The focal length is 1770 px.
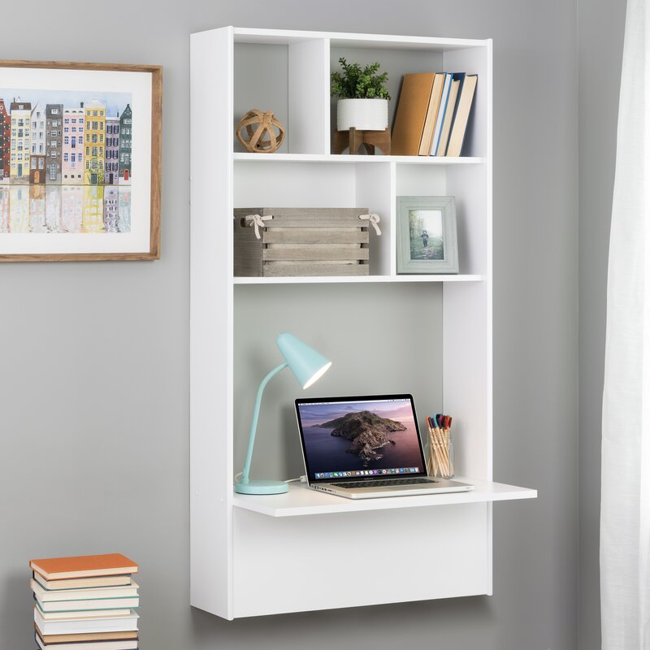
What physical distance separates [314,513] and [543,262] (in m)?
1.32

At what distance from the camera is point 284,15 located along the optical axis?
462cm

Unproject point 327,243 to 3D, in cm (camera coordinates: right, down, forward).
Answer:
(1, -20, 442)

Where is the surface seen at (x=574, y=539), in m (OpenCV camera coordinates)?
(0.72, 0.62, 5.13)

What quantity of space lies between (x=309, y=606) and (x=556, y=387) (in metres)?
1.10

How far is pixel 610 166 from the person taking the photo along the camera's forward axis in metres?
4.84

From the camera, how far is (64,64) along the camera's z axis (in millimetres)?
4240

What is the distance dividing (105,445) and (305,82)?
105 cm

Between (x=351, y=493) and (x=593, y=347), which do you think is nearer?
(x=351, y=493)

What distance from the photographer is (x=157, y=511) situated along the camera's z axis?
14.8 ft

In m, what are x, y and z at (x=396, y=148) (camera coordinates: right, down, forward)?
(0.19, -0.47, 4.73)

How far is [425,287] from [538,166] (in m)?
0.50

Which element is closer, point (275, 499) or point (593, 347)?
point (275, 499)

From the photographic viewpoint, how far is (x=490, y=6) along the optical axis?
16.2 ft

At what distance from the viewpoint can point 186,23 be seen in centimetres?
447

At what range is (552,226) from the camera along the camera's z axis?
507 centimetres

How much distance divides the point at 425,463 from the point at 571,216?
0.91 m

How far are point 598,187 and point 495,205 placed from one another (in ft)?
0.95

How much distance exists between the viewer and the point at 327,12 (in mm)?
4688

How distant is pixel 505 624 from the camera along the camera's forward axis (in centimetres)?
502
